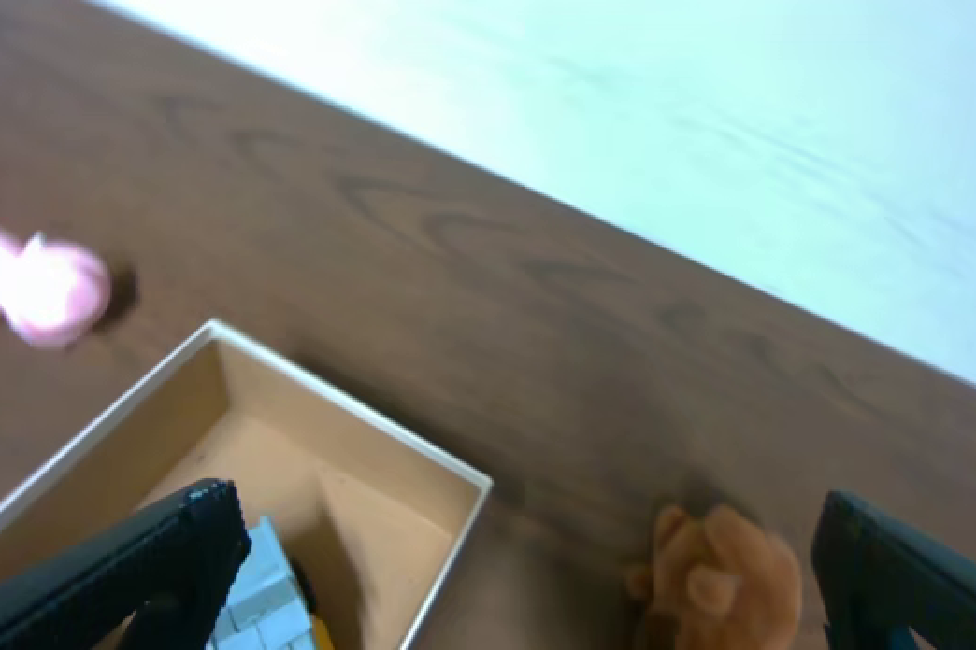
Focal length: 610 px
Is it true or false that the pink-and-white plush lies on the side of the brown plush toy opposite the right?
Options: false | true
true
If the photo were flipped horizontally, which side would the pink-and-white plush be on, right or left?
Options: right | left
right
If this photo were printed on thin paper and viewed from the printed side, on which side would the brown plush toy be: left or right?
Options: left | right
right
